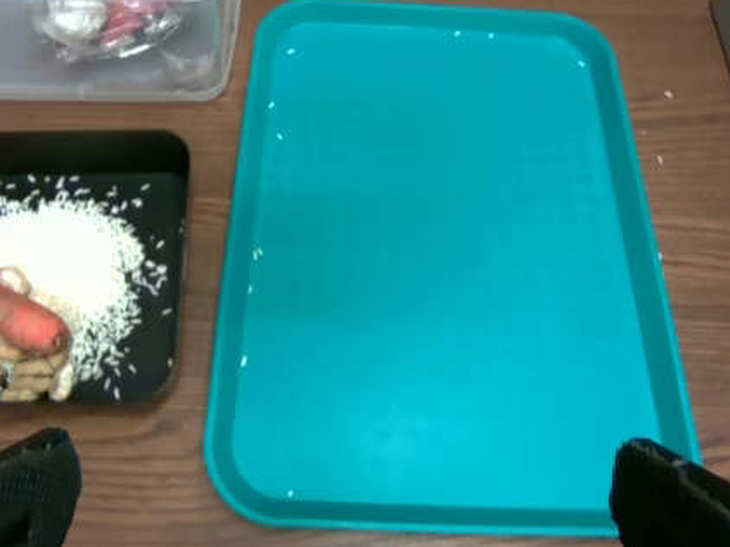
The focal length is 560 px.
The real width of the teal tray at (447, 364) is roughly 30.3 cm.
Measured from the camera, the closer of the carrot at (28, 326) and the teal tray at (447, 364) is the carrot.
